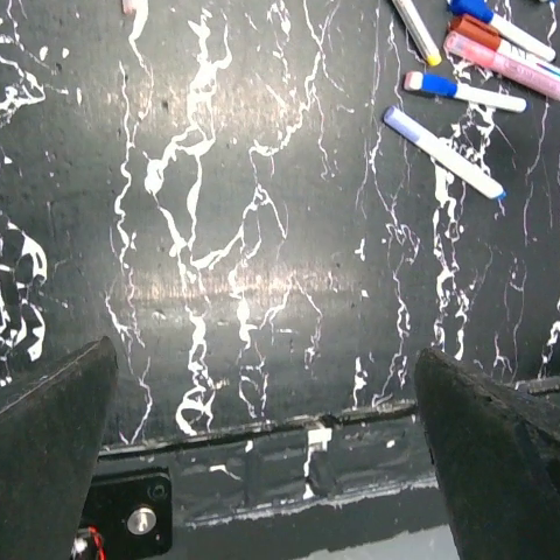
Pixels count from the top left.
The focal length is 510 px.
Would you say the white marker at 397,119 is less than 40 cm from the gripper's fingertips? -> yes
